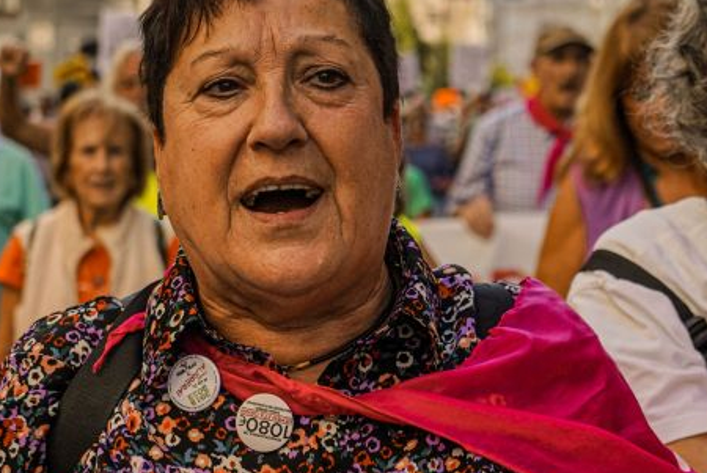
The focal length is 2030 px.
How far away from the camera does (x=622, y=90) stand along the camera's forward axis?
583cm

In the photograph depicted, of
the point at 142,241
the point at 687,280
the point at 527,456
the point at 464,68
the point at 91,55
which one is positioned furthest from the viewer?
the point at 464,68

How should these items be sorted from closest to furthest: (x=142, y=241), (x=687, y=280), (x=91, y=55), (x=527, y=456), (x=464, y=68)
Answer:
(x=527, y=456), (x=687, y=280), (x=142, y=241), (x=91, y=55), (x=464, y=68)

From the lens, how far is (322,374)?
8.50 feet

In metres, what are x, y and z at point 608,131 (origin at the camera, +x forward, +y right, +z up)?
(5.79, 0.73, 0.30)

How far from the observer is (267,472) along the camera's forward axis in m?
2.47

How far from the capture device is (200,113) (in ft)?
8.54

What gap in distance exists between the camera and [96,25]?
6107 cm

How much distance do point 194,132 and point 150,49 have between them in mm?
187

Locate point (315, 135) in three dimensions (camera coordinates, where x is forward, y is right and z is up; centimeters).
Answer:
(255, -5, 13)

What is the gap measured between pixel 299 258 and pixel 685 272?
2.93 ft

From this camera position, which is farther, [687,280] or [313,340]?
[687,280]

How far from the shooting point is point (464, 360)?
8.66 feet

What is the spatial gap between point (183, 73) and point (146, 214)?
4.47m

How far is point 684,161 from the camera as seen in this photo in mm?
5734

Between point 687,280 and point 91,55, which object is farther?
point 91,55

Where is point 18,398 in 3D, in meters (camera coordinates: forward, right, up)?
(2.59, -0.42, -0.20)

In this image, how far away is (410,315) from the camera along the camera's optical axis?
2.62 m

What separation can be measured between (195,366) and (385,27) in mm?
524

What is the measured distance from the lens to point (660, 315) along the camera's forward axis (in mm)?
3153

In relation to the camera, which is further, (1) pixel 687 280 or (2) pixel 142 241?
(2) pixel 142 241

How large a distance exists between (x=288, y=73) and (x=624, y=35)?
3332 millimetres

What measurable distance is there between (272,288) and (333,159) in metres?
0.18
